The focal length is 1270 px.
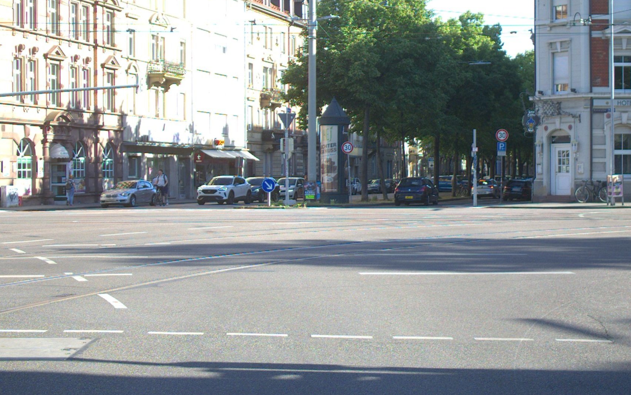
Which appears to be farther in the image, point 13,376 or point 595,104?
point 595,104

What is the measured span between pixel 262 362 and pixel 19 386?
1.89 meters

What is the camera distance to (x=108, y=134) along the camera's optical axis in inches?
2891

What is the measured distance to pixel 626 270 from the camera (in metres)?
17.7

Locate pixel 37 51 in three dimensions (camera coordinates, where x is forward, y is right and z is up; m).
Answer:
(65.72, -14.41, 7.51)

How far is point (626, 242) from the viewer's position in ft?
76.1

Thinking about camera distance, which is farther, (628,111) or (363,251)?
(628,111)

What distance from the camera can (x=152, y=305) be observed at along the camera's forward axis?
42.7 ft

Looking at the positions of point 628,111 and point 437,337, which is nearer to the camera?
point 437,337

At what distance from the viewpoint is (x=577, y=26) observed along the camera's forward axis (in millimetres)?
58234

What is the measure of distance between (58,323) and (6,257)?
28.3ft

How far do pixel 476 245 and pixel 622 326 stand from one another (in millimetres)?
10355

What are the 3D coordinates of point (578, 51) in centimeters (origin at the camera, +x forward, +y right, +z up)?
(5848, 1212, 668)

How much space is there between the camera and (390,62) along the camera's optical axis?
69.3 m

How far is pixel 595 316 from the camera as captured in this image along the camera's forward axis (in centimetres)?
1273

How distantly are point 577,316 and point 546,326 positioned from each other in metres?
0.91

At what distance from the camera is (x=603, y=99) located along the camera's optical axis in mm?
57430

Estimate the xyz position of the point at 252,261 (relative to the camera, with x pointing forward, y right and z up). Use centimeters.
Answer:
(1877, -93, -94)

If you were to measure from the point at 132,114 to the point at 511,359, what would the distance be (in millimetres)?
67992

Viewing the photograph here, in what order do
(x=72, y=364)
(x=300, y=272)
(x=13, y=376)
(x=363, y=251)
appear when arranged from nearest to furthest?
(x=13, y=376) < (x=72, y=364) < (x=300, y=272) < (x=363, y=251)

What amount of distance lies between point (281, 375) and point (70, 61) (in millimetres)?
62355

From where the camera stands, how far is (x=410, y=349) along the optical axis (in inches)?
407

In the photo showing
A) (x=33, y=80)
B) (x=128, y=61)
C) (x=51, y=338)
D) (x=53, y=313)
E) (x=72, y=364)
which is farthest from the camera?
(x=128, y=61)
